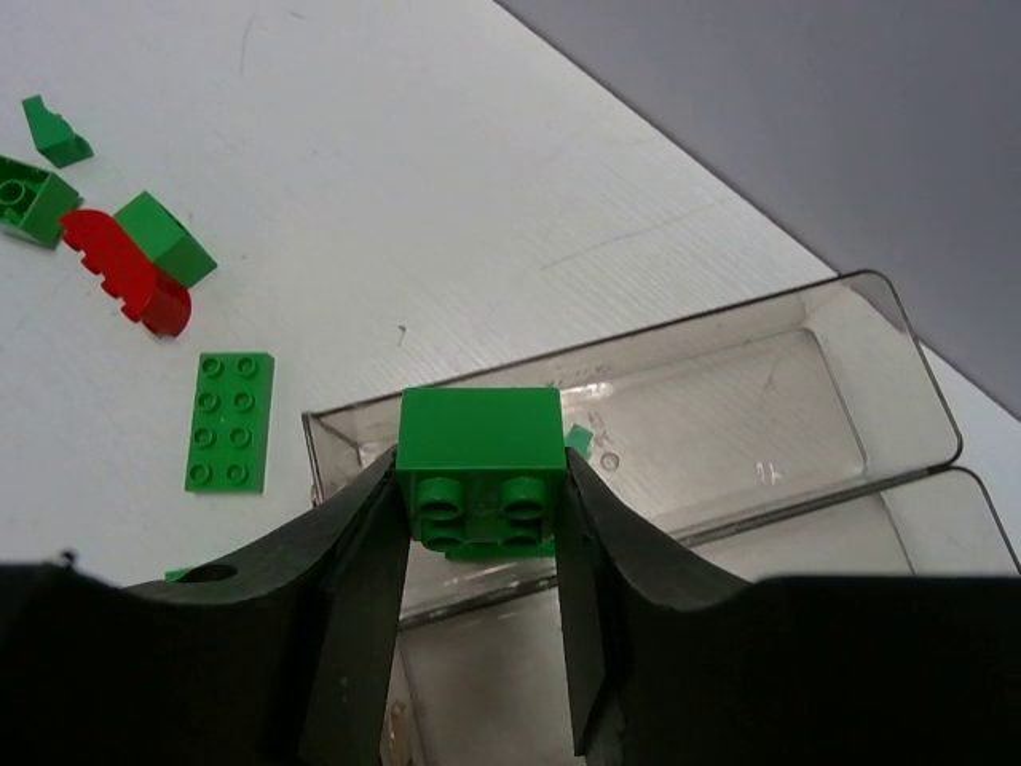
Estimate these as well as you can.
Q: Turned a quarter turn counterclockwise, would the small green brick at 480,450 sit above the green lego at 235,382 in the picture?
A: yes
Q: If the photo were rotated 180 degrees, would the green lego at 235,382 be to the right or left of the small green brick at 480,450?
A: right
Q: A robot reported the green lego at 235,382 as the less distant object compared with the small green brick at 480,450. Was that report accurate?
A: no
